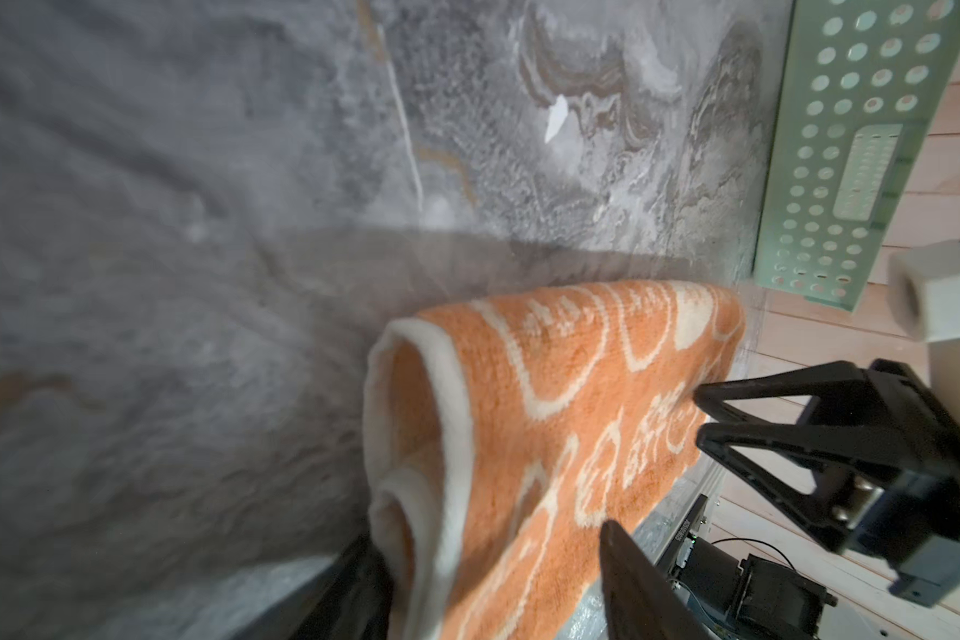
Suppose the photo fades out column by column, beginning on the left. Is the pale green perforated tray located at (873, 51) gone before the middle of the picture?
No

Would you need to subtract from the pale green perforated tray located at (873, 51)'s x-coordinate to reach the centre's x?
Yes

